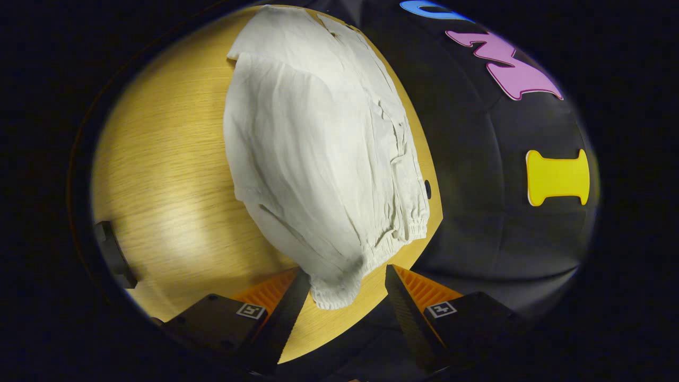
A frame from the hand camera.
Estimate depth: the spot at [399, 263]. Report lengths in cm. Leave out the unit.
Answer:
26.4
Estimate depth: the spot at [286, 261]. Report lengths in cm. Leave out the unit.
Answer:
13.0
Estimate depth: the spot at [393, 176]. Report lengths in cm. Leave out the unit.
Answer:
25.0
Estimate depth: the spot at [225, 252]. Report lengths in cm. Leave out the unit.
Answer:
9.6
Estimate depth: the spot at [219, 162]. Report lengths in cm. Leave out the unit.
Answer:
10.1
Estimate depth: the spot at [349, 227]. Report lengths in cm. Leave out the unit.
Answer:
16.5
